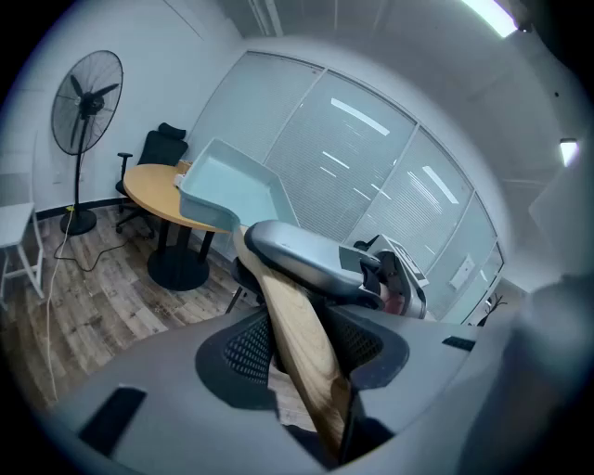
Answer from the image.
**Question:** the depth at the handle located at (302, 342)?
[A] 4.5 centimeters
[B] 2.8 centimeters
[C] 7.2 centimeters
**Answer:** C

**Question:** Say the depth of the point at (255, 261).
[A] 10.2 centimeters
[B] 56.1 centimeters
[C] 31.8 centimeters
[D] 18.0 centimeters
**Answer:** A

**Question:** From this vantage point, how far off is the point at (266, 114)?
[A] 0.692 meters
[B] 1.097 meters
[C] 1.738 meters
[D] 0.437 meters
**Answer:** B

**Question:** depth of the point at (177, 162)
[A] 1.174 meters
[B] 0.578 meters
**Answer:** A

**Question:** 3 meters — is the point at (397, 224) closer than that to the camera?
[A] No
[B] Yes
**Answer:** B

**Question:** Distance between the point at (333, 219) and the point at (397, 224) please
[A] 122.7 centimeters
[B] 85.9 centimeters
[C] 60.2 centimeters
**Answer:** C

